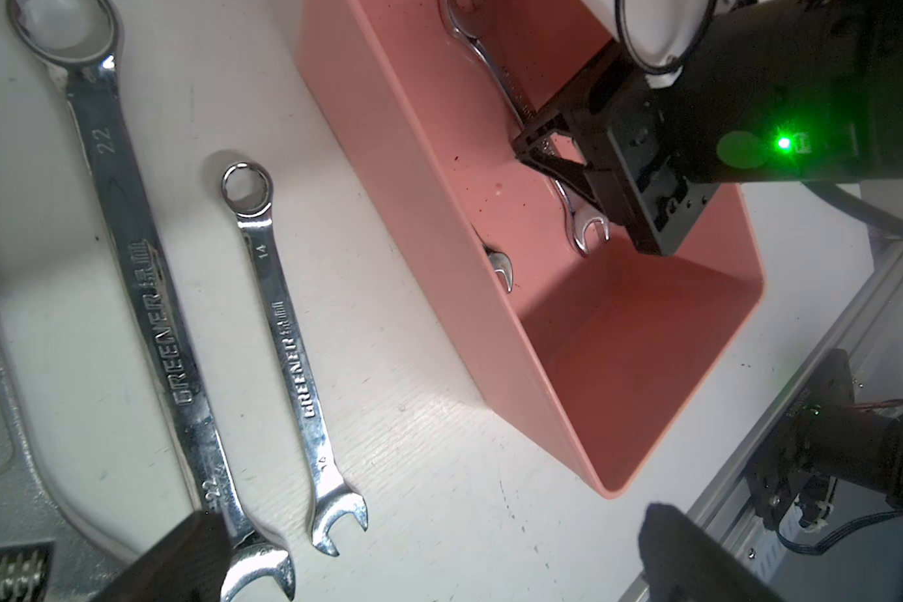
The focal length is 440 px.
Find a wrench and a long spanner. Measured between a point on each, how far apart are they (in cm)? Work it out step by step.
Wrench: pixel (247, 180), depth ≈ 19.1 cm
Long spanner: pixel (30, 571), depth ≈ 15.3 cm
Offset across the image ≈ 14.9 cm
Depth offset = 19.1 - 15.3 = 3.8 cm
Distance = √(offset across the image² + depth offset²) = √(14.9² + 3.8²) = 15.4 cm
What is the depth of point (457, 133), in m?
0.240
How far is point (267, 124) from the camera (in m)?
0.195
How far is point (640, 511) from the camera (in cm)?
32.6
